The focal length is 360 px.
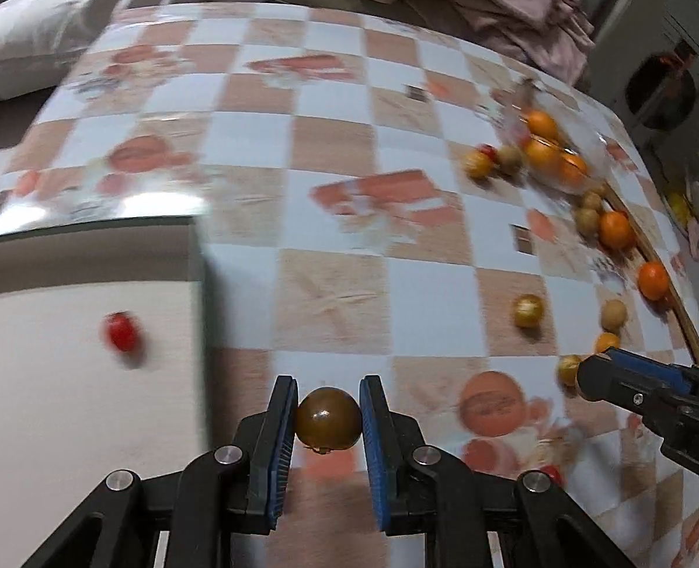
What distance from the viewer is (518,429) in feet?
0.650

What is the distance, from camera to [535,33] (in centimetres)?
63.9

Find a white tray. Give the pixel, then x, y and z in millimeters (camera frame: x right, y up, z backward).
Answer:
[69, 274], at (-174, 8, -175)

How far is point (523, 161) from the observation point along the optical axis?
28.3cm

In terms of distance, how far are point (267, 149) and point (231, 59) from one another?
0.471 feet

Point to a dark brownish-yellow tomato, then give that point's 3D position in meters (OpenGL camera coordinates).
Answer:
(329, 418), at (-0.006, -0.041, -0.104)

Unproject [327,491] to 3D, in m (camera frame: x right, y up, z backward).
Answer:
(-0.010, -0.107, -0.163)

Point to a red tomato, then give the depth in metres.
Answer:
(121,332), 0.157 metres

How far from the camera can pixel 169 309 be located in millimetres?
184

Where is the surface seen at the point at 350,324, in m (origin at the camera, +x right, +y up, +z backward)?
(0.000, -0.023, -0.205)

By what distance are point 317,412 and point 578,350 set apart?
0.226m

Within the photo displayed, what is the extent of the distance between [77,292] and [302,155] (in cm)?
18.1

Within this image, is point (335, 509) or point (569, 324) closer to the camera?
point (335, 509)

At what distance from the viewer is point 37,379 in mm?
144

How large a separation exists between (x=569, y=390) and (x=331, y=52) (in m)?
0.382

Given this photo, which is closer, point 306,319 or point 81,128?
point 306,319

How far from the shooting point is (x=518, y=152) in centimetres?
28.0

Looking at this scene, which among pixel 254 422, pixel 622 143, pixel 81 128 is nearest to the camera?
pixel 254 422

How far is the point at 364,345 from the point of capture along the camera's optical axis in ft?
0.661

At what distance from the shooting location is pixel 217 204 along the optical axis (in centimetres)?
22.1
